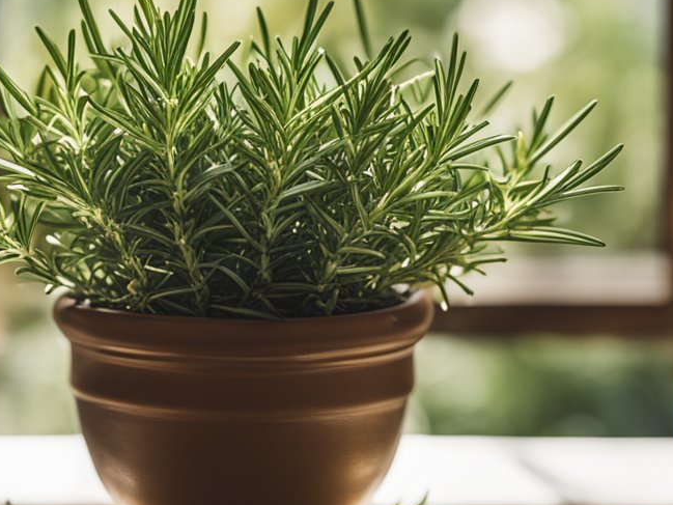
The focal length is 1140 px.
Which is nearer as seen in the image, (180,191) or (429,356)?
(180,191)

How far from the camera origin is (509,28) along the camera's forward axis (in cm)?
194

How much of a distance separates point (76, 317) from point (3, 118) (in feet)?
0.40

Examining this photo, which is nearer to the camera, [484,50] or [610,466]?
[610,466]

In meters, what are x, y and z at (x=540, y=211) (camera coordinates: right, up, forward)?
(0.12, 0.02, 0.68)

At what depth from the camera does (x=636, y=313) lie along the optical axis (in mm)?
1019

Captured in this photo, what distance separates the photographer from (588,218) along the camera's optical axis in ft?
6.55

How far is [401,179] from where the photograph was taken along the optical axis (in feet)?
2.07

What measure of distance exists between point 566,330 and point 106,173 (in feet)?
1.72

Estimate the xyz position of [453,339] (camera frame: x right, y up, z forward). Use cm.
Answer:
(10, -8, 101)

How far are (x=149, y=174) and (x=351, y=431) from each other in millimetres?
184

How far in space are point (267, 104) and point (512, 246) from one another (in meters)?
1.12

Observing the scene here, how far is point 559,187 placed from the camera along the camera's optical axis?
2.11 ft

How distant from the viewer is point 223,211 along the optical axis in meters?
0.61

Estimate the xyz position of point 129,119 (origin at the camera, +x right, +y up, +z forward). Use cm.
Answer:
(-11, 7, 60)

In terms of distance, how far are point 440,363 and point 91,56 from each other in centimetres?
176

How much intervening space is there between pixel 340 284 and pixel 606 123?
51.6 inches

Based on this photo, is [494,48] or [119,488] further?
[494,48]

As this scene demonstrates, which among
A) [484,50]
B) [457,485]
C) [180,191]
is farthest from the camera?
[484,50]

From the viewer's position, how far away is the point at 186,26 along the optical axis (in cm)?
59

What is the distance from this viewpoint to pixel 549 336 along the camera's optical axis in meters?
1.02

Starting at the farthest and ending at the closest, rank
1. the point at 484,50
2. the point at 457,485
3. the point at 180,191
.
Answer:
the point at 484,50, the point at 457,485, the point at 180,191

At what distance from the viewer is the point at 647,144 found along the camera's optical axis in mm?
1851
